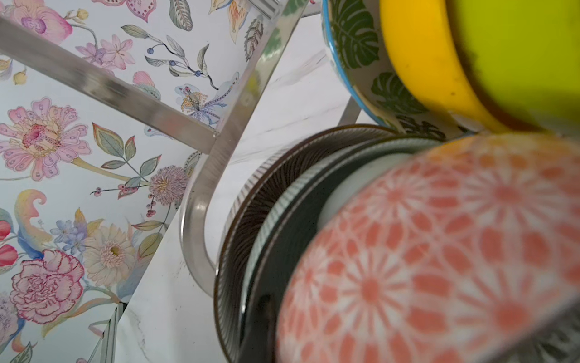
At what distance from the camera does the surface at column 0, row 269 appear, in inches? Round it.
The depth is 25 in.
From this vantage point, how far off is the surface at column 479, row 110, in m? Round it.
0.10 m or so.
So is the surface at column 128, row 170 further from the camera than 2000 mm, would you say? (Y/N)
N
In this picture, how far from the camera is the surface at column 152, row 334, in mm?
It's 530 mm away.
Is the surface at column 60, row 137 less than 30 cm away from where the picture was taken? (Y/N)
N
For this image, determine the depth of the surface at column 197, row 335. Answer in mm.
It's 414 mm away.
